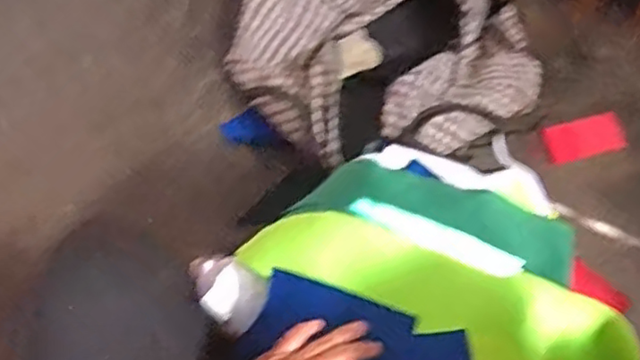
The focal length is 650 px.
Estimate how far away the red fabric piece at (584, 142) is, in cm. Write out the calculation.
Endpoints: (544, 148), (623, 128)
Real span: about 13.9 cm
Span in the image = sqrt((623 - 544)^2 + (148 - 128)^2) = 81 px
Depth = focal length * real span / span in the image = 650 * 13.9 / 81 = 111.5 cm
